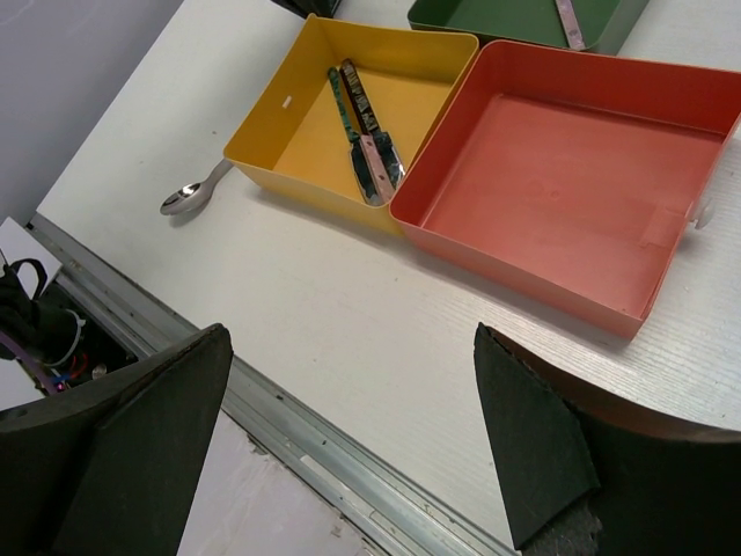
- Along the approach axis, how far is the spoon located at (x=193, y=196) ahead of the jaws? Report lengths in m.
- 0.322 metres
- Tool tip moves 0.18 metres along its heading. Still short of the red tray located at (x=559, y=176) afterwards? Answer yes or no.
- Yes
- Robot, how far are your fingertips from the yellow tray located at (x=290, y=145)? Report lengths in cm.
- 41.2 centimetres
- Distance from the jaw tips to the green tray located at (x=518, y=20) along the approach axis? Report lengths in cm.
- 41.1 centimetres
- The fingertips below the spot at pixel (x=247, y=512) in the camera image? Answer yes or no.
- No
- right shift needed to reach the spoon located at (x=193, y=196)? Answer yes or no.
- No
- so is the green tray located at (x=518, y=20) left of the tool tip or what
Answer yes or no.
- No
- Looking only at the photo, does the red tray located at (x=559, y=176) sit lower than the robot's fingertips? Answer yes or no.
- No
